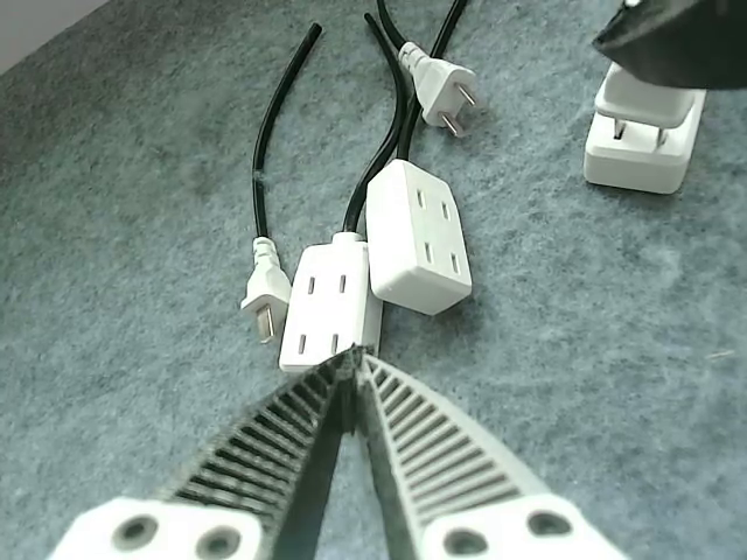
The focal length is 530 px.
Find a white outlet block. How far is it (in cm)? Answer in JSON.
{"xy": [327, 300], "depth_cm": 18.0}
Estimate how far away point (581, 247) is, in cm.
17.3
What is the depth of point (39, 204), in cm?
30.8
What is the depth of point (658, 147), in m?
0.156
